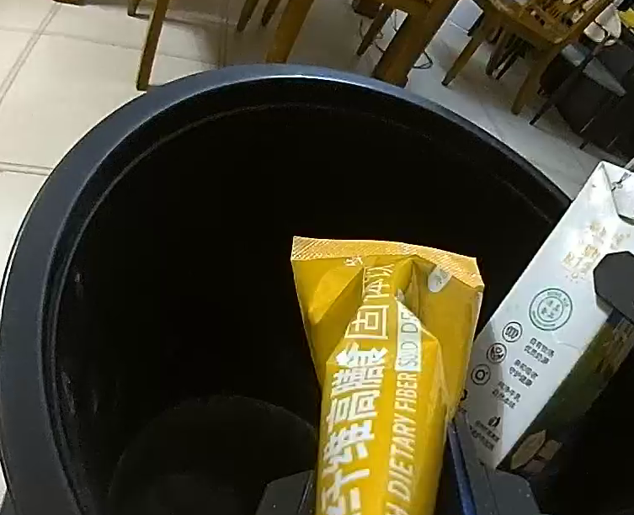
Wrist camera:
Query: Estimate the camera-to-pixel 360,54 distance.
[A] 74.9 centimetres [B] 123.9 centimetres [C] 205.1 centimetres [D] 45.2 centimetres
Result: C
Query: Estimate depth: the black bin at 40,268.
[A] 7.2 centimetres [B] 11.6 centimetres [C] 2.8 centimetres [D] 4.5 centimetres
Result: B
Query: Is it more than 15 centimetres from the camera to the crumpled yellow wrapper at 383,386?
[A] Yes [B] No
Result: B
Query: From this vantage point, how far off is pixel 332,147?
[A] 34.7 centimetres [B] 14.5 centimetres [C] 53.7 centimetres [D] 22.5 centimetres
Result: D
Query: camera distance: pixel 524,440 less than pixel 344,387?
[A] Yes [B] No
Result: B
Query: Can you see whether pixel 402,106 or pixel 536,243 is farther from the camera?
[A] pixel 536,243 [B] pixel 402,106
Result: A
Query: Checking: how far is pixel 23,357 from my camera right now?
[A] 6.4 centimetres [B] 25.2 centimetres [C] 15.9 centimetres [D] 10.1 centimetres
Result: D
